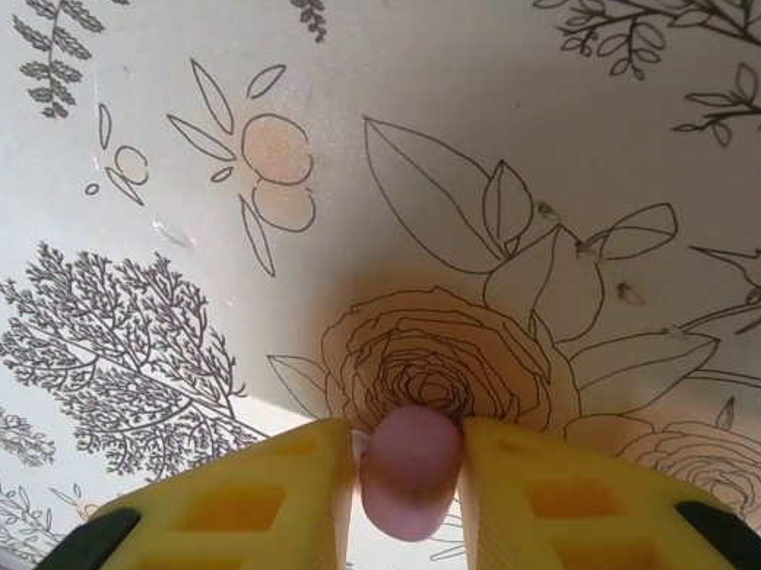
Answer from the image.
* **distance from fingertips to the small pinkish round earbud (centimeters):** 0.8
